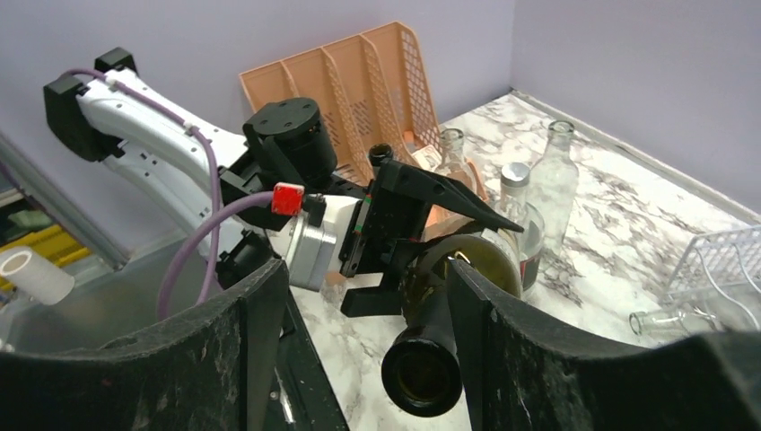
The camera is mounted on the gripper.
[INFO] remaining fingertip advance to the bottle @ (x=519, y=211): 10 inches
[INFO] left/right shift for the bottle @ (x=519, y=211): 7 inches to the right
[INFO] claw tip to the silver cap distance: 14 inches
